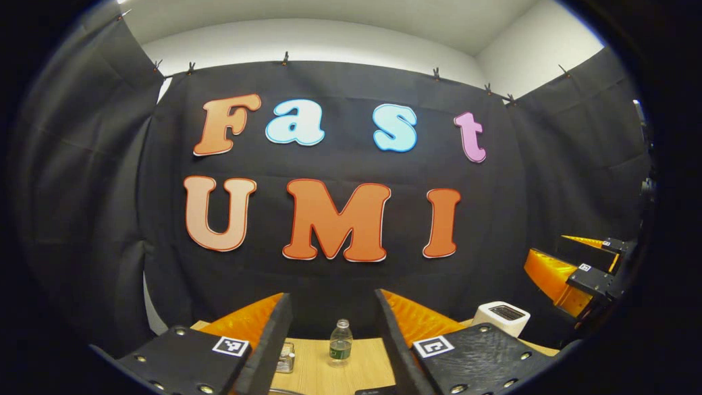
The point at (380, 240) appears at a camera distance of 68.1 cm.
The distance between the lens and the point at (196, 77) is 67.0 cm.
The depth of the point at (466, 221) is 65.2 cm.
